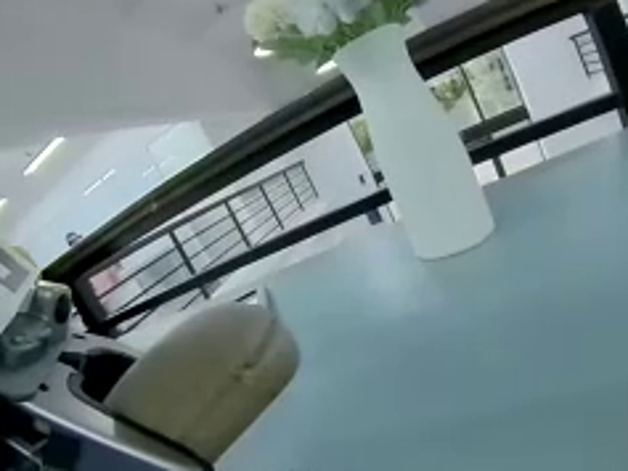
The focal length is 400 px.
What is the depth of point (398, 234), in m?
0.564
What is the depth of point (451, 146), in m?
0.376
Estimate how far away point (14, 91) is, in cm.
272.5
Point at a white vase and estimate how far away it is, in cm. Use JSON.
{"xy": [417, 149], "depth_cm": 38.1}
